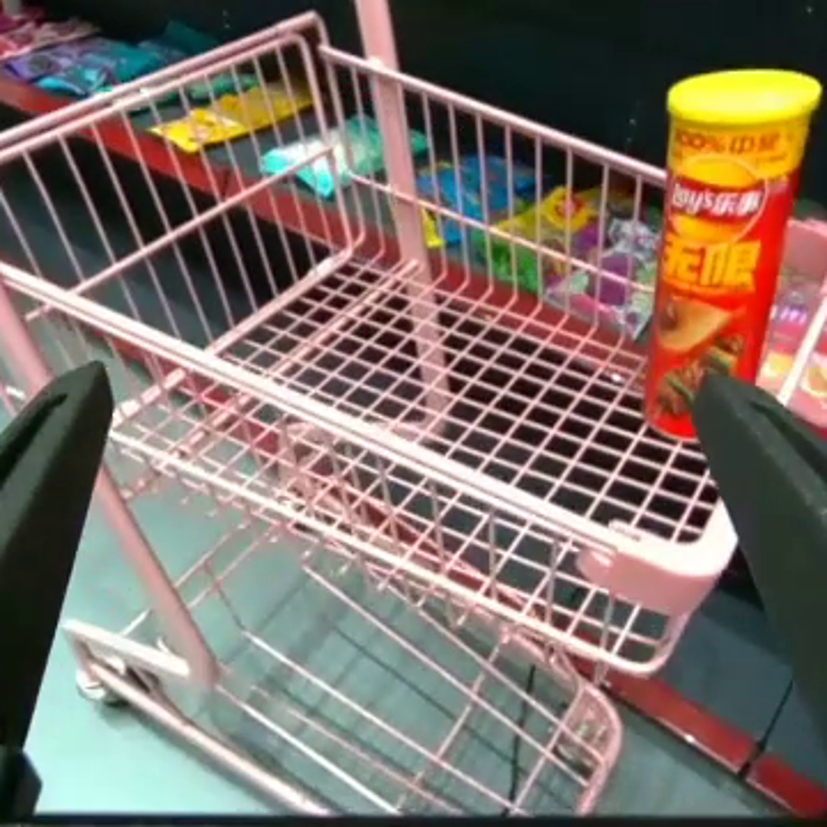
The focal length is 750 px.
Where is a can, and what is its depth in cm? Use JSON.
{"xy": [727, 242], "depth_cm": 39.5}
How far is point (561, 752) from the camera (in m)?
0.88
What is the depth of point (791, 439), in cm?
10.8
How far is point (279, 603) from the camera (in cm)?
107.5
